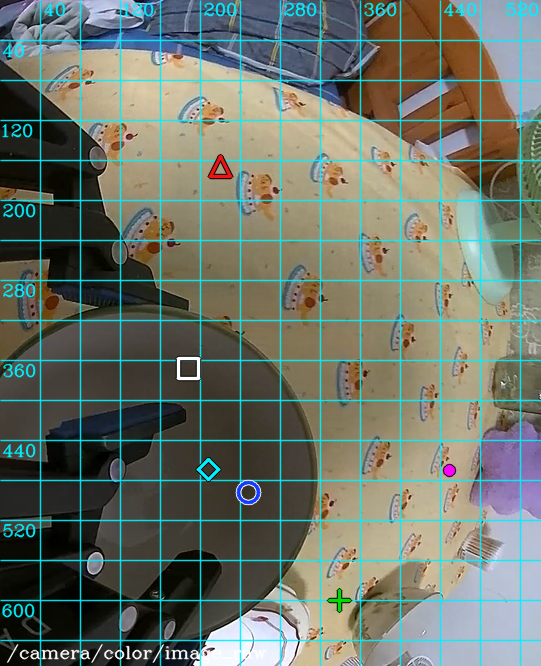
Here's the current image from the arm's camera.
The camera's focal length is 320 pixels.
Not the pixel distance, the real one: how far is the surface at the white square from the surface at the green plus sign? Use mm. 320
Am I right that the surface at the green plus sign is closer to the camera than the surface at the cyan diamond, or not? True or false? False
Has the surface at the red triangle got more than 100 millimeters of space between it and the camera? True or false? True
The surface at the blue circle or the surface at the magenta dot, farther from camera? surface at the magenta dot
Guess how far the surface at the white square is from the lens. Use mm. 110
